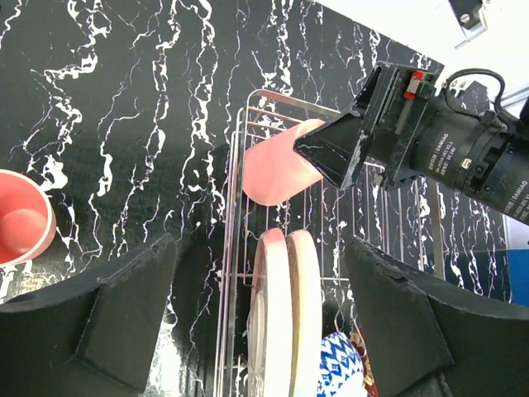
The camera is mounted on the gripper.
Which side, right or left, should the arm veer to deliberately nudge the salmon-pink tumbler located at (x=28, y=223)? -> left
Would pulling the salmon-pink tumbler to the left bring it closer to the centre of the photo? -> no
